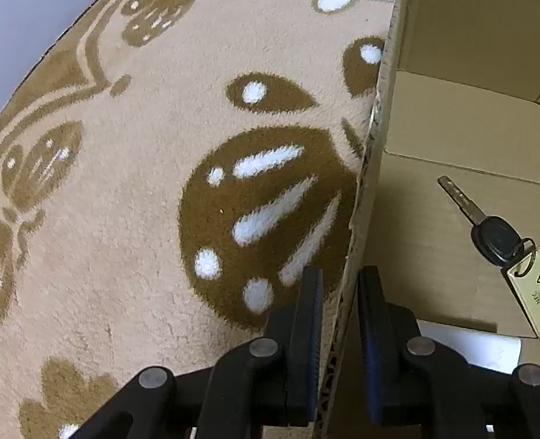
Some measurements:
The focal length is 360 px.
Q: At what distance from the camera does the spot at pixel (321, 160) appear (m)? Roughly is fine.
A: 0.21 meters
Q: At what distance from the camera does the spot at pixel (247, 332) appear (m)? Roughly is fine.
A: 0.19 meters
Q: At what distance from the camera does the spot at pixel (377, 255) appear (m)? Roughly is fine.
A: 0.19 meters
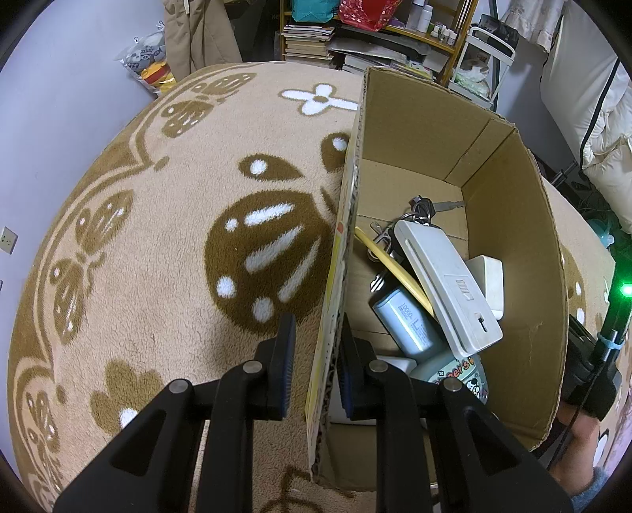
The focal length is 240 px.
Q: At what distance from the camera does the spot at pixel (256, 214) appear (m)? Roughly is fine.
A: 0.21 meters
Q: At what distance from the camera does the spot at pixel (424, 128) appear (m)? Roughly is fine.
A: 0.18 meters
Q: At what distance from the camera does the spot at pixel (426, 344) appear (m)? Roughly is fine.
A: 0.15 meters
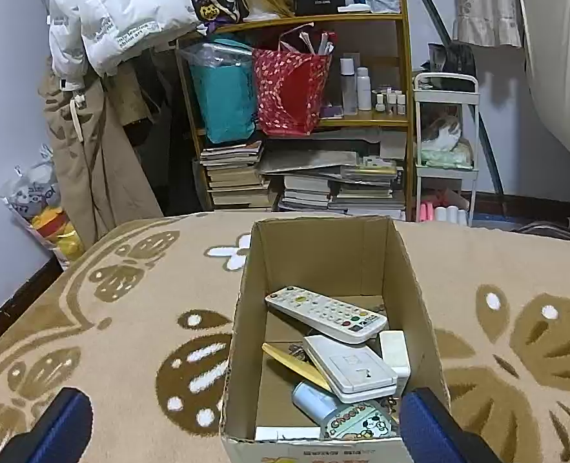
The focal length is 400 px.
Q: At what distance from the camera does the spot at pixel (88, 155) appear (m)? Roughly is fine.
A: 1.13 meters
Q: At what distance from the camera does the spot at pixel (399, 207) appear (m)? Roughly is fine.
A: 1.28 meters
Q: At what distance from the camera does the spot at pixel (264, 298) appear (m)? Roughly is fine.
A: 0.43 meters
